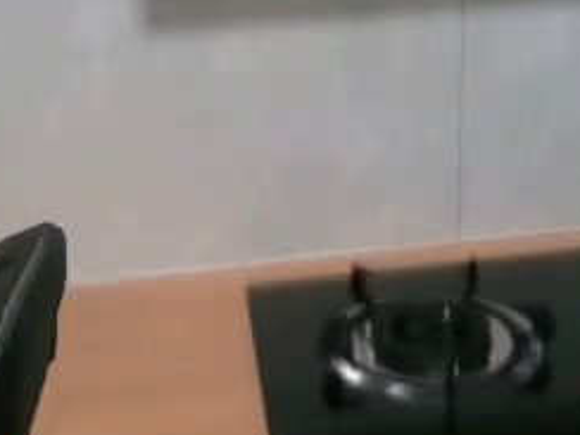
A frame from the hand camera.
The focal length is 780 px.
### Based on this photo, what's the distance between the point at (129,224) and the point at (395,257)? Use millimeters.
341 millimeters.

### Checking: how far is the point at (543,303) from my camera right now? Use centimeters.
83.7 centimeters.

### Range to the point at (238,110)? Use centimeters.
93.8 centimeters.

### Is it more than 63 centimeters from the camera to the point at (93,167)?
Yes.

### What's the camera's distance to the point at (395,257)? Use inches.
39.6 inches.

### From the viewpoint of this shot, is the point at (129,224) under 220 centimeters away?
Yes.

